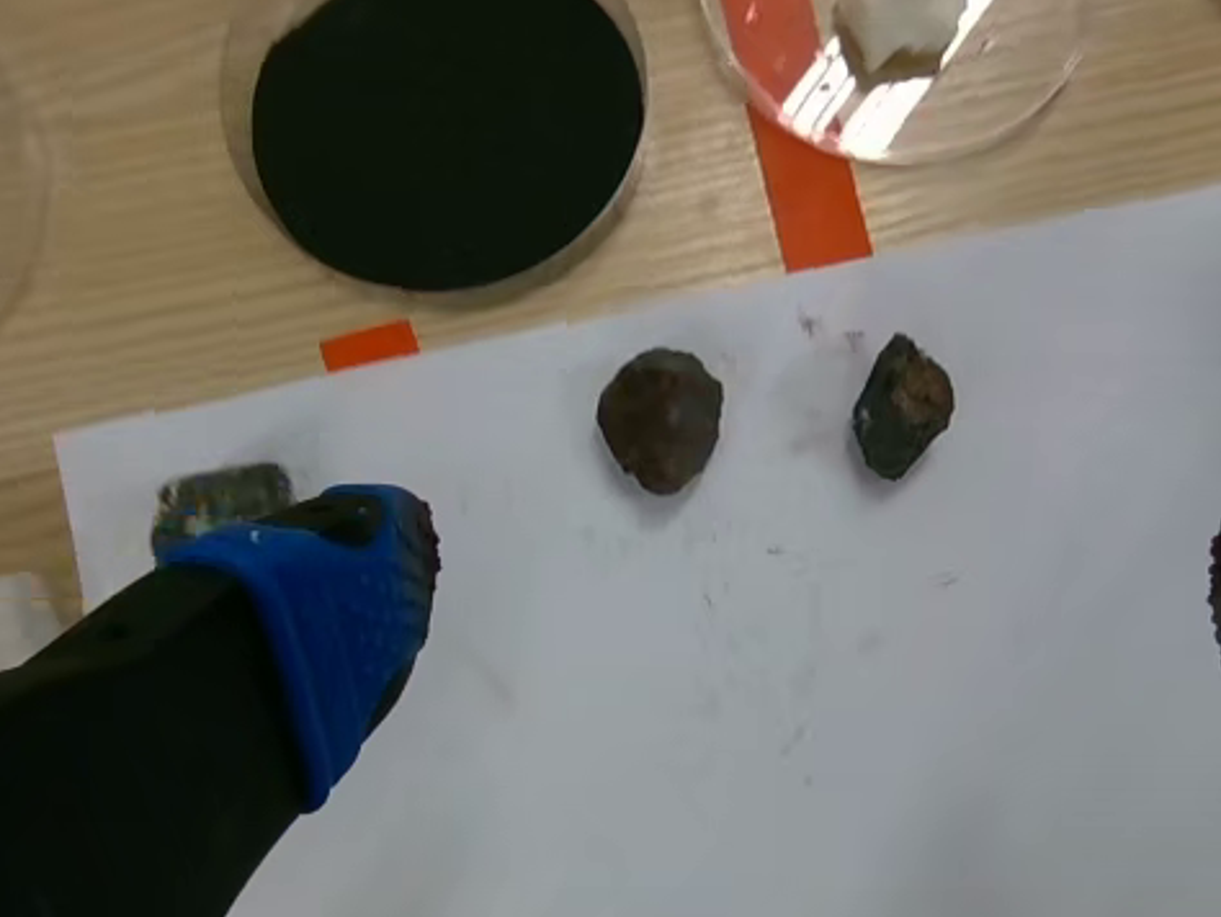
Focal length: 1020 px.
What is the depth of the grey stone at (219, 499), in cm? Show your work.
Actual span ~ 2.7 cm
Opposite edges: (153, 523), (286, 475)
Span in pixels = sqrt((286 - 153)**2 + (523 - 475)**2) = 141 px
Distance = focal length * actual span / span in pixels = 1020 * 2.7 / 141 = 19.5 cm
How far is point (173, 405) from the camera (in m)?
0.213
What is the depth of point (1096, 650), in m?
0.219
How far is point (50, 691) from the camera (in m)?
0.064
